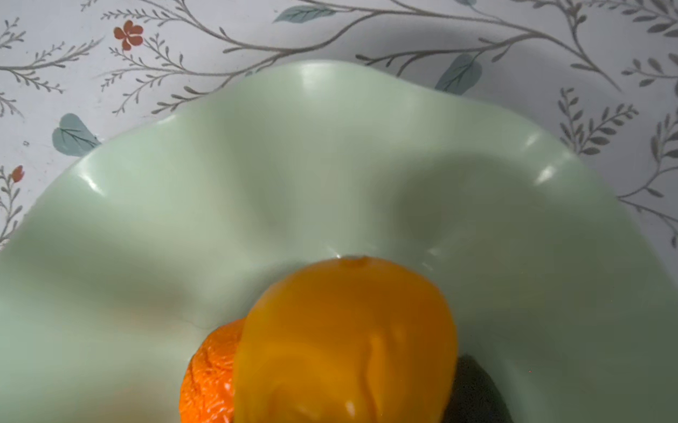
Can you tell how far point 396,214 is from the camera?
roughly 13.3 cm

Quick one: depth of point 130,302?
roughly 13.2 cm

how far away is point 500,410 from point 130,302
roughly 13.6 cm

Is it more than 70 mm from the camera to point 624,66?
yes

